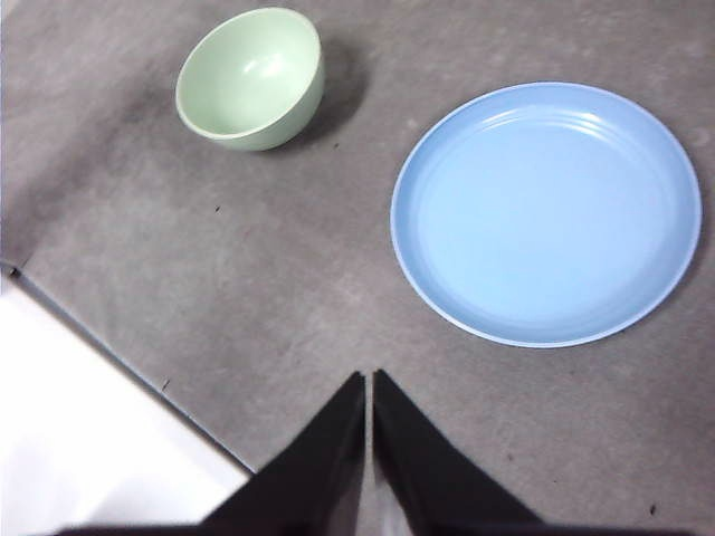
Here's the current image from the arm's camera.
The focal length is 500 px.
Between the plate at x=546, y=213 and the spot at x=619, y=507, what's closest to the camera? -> the spot at x=619, y=507
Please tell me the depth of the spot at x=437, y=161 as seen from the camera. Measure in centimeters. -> 40cm
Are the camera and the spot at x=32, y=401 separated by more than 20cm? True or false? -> true
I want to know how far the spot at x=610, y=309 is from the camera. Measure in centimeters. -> 33cm
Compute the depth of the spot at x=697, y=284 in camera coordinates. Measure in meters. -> 0.33m
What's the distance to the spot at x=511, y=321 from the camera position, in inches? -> 14in
